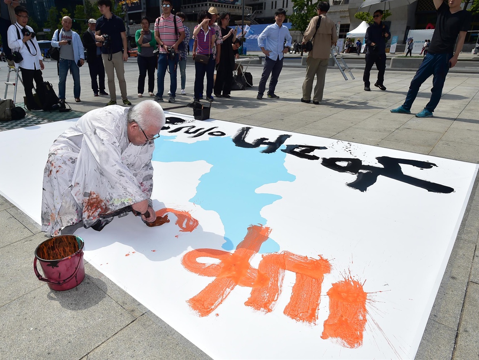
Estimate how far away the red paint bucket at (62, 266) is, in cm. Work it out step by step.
Opposite edges: (60, 235), (60, 290)
Actual size ≈ 29.2 cm
Apparent size = 290 - 235 = 55 px
Focal length ≈ 320 px
Depth = focal length * actual size / apparent size = 320 * 29.2 / 55 = 169.9 cm
